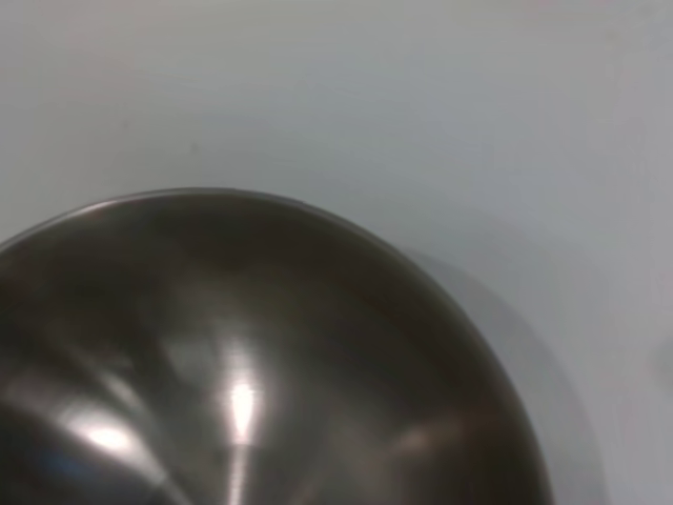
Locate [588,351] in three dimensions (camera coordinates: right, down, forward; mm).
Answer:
(101, 41, 266)

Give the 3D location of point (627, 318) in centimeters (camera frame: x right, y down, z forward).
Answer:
(11.9, 2.7, 27.0)

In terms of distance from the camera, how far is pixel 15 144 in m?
0.346

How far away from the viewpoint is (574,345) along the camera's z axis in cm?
26.8

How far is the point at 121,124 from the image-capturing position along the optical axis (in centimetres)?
34.2

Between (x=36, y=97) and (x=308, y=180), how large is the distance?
0.549 ft

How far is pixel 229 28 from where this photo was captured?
14.20 inches

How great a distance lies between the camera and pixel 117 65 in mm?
358

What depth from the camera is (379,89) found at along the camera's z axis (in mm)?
333

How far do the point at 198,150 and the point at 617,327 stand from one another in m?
0.215

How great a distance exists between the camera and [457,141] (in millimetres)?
314

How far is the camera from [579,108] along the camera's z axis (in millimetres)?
312

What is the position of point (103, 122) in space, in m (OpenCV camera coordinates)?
(-0.129, -0.070, 0.344)

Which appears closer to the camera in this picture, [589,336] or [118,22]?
[589,336]

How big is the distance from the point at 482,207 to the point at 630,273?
0.069 meters

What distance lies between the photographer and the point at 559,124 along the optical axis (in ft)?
1.017

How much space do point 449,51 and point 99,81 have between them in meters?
0.192

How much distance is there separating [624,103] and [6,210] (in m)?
0.311

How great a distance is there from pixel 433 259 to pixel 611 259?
0.077 meters
